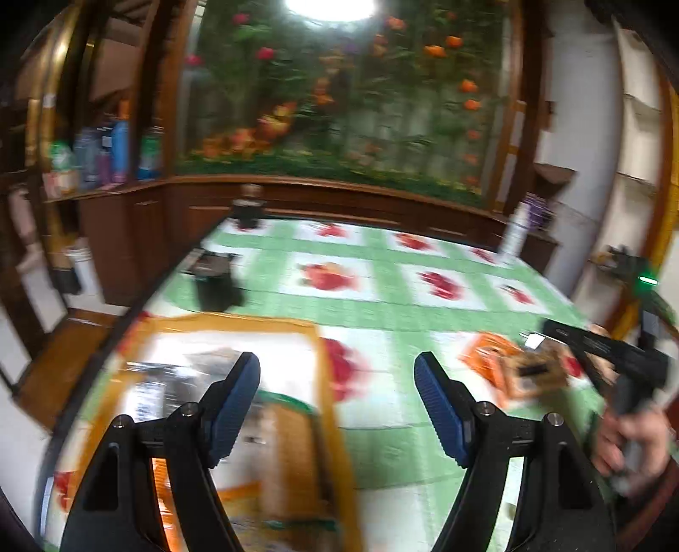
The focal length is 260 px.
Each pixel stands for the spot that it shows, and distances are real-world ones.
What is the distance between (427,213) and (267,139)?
89.0 cm

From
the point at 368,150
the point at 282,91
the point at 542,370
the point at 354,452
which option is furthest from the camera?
the point at 368,150

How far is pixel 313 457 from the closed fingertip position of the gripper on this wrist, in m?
0.09

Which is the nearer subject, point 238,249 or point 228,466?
point 228,466

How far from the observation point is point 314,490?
12.9cm

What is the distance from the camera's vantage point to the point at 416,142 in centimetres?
117.7

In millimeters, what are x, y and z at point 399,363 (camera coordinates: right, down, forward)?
(69, 86, 276)

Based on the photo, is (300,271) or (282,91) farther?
(282,91)

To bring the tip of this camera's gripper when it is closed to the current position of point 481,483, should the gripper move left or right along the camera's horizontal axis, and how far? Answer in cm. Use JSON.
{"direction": "right", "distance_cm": 3.5}

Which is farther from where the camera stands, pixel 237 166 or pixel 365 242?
pixel 237 166

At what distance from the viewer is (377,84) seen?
978 mm

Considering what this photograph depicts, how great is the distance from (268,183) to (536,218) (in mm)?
1514

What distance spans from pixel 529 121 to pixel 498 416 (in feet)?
6.01

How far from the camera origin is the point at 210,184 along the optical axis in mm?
1091

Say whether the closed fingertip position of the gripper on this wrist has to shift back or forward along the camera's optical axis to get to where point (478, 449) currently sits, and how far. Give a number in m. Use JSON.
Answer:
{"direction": "back", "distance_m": 0.075}

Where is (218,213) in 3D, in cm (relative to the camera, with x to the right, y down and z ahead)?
(-59.4, -36.2, 117.5)

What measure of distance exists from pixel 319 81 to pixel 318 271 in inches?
41.75

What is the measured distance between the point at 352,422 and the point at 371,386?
0.05 meters

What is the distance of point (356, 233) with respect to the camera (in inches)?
23.12

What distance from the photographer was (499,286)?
1.561ft

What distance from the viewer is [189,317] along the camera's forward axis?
225mm

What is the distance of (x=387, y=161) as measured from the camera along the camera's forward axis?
3.980 ft

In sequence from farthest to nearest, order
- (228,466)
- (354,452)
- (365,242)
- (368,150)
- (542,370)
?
1. (368,150)
2. (365,242)
3. (542,370)
4. (354,452)
5. (228,466)

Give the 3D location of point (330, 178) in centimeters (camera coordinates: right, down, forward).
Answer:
(-3.6, -52.9, 122.0)

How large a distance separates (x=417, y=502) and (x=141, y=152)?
5.321ft

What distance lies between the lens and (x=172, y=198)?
3.603ft

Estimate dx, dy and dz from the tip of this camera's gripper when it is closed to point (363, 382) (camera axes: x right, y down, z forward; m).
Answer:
(0.026, 0.062, 0.118)
